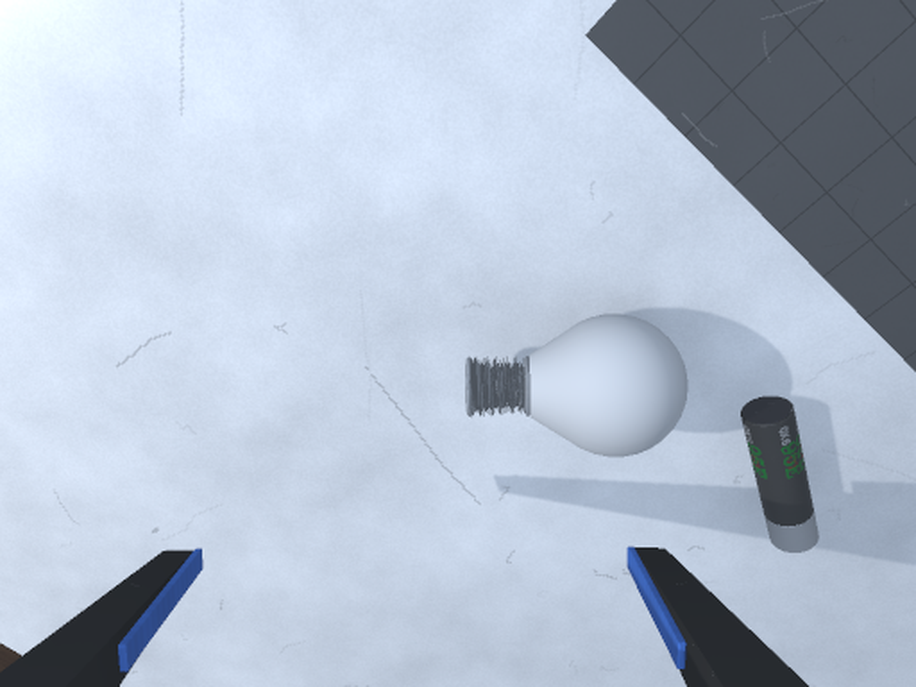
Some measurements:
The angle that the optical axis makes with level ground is 62 degrees.
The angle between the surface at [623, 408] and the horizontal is 13 degrees.
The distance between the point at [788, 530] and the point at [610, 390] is 0.09m.
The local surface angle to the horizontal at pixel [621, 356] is 52 degrees.
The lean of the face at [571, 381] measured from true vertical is 44 degrees.
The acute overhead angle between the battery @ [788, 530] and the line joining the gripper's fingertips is 70 degrees.
